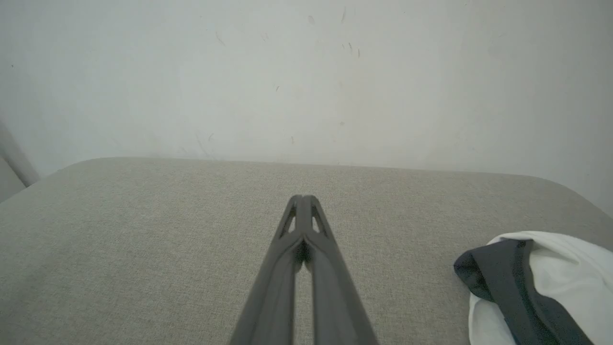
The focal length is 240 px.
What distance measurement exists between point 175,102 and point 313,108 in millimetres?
359

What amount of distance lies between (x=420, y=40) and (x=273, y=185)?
1.295 ft

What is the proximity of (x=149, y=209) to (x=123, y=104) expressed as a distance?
463mm

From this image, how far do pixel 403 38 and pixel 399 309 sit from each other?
0.47 metres

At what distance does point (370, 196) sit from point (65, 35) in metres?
0.80

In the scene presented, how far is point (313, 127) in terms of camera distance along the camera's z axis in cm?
58.9

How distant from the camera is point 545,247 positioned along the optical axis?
20.6 centimetres

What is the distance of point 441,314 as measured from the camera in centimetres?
21.0

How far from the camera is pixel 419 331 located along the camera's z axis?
0.20 metres

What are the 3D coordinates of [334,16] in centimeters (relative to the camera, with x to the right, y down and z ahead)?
(5.7, -29.8, 45.1)

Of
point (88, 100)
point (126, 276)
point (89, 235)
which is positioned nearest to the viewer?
point (126, 276)

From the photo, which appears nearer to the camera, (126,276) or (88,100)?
(126,276)

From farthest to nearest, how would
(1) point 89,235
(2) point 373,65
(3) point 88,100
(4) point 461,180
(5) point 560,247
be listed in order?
(3) point 88,100 > (2) point 373,65 > (4) point 461,180 > (1) point 89,235 > (5) point 560,247

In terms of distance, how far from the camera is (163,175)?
434mm

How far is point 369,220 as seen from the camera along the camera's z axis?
318 mm

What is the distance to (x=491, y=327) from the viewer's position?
0.646 ft

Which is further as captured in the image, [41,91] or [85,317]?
[41,91]

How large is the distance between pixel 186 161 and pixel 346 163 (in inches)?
15.07

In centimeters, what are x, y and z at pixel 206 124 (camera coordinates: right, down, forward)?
(-26.4, -12.6, 63.3)

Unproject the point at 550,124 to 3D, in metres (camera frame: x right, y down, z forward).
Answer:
(0.544, -0.104, 0.498)

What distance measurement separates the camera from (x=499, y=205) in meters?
0.35

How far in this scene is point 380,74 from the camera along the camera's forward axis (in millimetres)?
497
